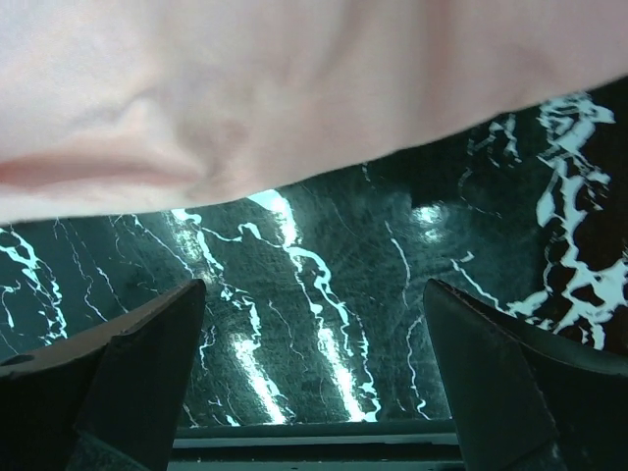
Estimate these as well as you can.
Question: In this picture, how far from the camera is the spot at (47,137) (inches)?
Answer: 7.5 in.

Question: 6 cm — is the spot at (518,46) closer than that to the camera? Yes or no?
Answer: No.

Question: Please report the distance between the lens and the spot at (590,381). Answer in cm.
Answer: 6.0 cm.

